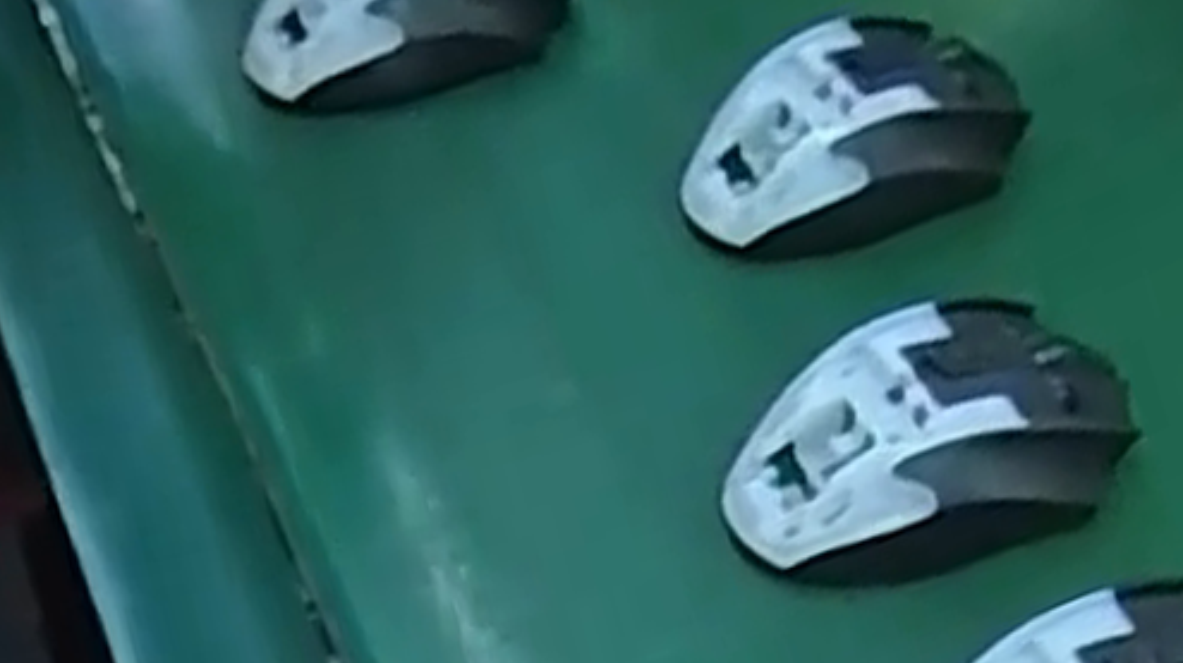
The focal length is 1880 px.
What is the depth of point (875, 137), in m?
0.582
